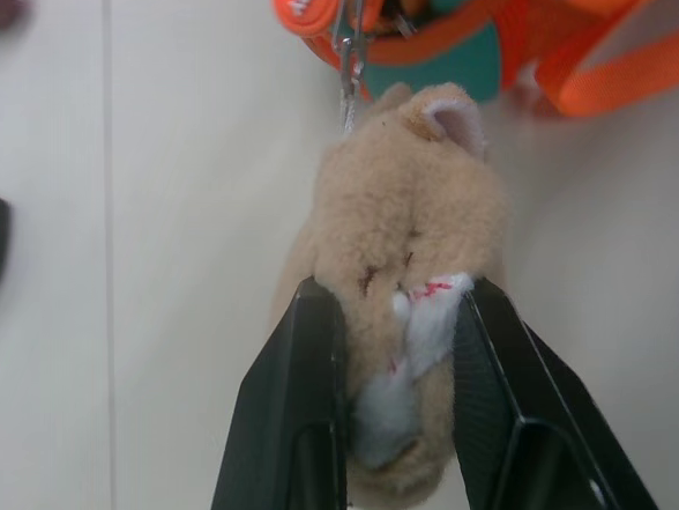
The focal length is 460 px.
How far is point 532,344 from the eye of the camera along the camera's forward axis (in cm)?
7.0

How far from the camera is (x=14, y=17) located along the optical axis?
0.40 meters

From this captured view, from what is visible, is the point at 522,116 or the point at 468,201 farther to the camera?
the point at 522,116

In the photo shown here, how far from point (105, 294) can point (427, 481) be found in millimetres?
300

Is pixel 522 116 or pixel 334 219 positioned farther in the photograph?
pixel 522 116

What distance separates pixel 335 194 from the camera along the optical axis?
0.09 m

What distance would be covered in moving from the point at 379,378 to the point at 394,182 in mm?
36

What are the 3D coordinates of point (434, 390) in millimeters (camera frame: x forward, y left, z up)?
(79, -16, -23)

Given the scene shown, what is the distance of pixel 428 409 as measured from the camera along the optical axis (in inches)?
3.07

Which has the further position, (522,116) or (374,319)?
(522,116)

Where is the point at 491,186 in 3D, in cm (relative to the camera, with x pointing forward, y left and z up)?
(8.9, -3.0, 1.3)

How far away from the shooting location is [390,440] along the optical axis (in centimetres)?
7.6

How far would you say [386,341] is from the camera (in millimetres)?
77

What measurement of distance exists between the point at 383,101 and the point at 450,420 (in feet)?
0.24

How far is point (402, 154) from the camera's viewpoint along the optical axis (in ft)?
0.30

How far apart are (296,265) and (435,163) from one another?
0.04m

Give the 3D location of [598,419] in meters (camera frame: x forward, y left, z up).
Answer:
(0.062, -0.035, -0.022)

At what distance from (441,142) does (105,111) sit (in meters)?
0.33

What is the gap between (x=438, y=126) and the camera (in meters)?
0.10

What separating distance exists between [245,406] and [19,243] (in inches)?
14.87

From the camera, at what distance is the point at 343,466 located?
63 millimetres
